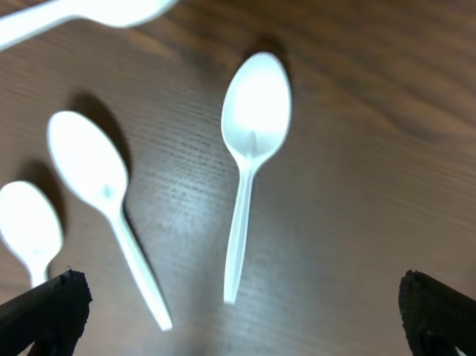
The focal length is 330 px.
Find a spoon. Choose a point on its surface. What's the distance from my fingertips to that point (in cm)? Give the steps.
Where the fingertips would meet: pixel (236, 289), depth ≈ 9.5 cm
Spoon: pixel (29, 228), depth ≈ 21.1 cm
Forward = object depth - fingertip depth = 21.1 - 9.5 = 11.6 cm
Right of the fingertips ≈ -13.4 cm
Down from the fingertips ≈ 0.2 cm
Distance = √(forward² + right² + down²) = √(11.6² + (-13.4)² + 0.2²) = 17.7 cm
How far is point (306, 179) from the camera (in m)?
0.207
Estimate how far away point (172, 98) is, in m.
0.193
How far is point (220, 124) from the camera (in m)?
0.198
